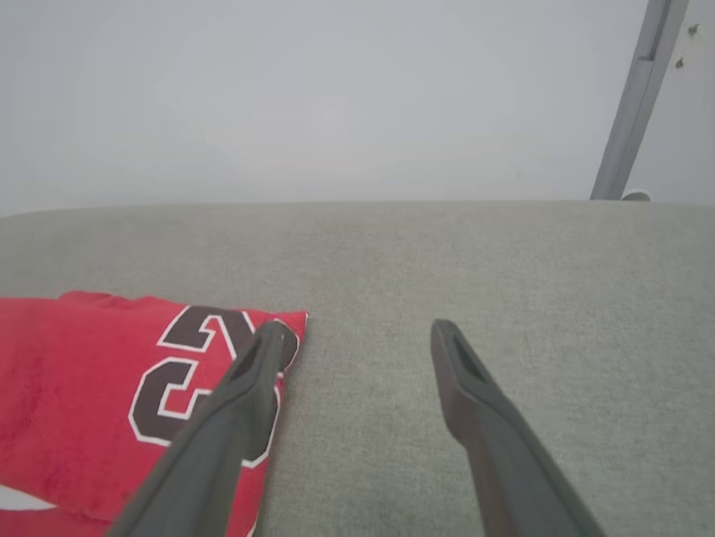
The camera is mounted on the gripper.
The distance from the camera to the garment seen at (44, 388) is 20.1 cm.
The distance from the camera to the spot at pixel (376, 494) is 18.4 cm.
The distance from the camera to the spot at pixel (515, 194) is 56.5 cm.
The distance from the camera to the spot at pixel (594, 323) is 24.6 cm.
